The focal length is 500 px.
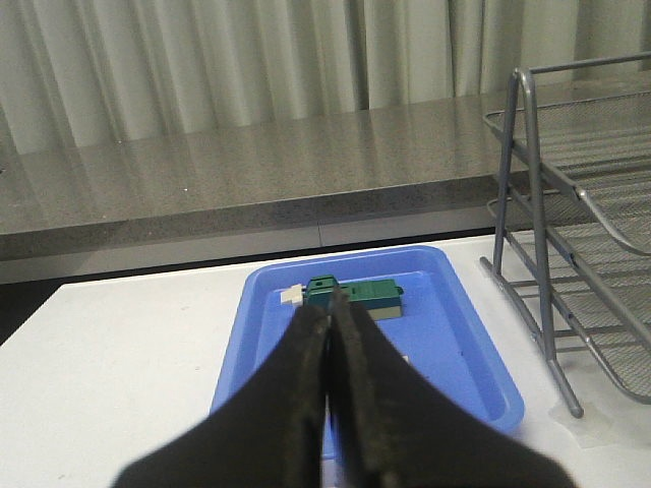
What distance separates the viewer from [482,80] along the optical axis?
1.229 meters

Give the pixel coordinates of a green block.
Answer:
(354, 296)

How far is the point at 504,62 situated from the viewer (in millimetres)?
1222

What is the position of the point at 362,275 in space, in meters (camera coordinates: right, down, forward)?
(0.049, 0.072, 0.672)

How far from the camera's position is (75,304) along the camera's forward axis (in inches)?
28.74

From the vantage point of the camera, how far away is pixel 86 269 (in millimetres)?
792

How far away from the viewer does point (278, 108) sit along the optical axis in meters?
1.274

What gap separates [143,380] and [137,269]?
284 mm

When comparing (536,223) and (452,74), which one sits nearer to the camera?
(536,223)

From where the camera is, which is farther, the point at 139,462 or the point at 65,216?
the point at 65,216

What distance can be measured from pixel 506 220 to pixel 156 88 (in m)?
0.981

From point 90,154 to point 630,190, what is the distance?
1168 millimetres

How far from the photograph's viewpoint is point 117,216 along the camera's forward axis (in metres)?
0.766

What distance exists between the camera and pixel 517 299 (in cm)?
54.8

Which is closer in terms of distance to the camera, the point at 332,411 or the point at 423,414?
the point at 423,414

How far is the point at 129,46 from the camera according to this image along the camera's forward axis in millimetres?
1222

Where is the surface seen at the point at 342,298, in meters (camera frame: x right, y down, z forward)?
(0.004, 0.019, 0.125)

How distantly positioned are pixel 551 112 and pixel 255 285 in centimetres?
42.9
